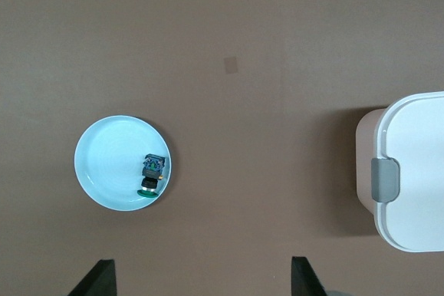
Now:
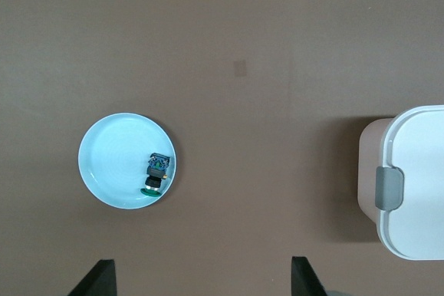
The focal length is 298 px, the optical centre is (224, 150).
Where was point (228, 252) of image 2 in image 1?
[227, 250]
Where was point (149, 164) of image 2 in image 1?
[144, 165]
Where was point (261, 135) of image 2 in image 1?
[255, 131]
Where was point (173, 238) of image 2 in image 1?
[172, 238]
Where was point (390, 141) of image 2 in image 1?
[384, 131]
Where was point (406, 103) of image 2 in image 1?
[402, 92]
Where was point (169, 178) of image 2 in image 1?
[165, 178]
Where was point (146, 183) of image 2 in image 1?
[142, 185]
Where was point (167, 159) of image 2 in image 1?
[162, 159]
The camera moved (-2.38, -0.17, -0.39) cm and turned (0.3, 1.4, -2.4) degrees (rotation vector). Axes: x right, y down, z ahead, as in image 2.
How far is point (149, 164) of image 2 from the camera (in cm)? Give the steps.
Match in image 1: (144, 165)
Lens distortion: small
Without the rotation = (144, 165) rotated by (-0.3, -1.4, 2.4) degrees = (136, 163)
Parallax in x = 136 - 149 = -13 px
Pixels from centre = 136 - 224 = -88 px
Depth = (focal length · move right - pixels from centre · move ahead) / parallax = (298 · (-2.38) - (-88) · (-0.39)) / (-13) = (-709.24 - 34.32) / (-13) = -743.56 / (-13) = 57.2 cm
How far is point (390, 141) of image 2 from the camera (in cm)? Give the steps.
Match in image 1: (384, 131)
Lens distortion: small
Without the rotation = (384, 131) rotated by (-0.3, -1.4, 2.4) degrees = (375, 139)
Parallax in x = 375 - 390 = -15 px
Pixels from centre = 375 - 224 = 151 px
Depth = (focal length · move right - pixels from centre · move ahead) / parallax = (298 · (-2.38) - 151 · (-0.39)) / (-15) = (-709.24 - (-58.89)) / (-15) = -650.35 / (-15) = 43.4 cm
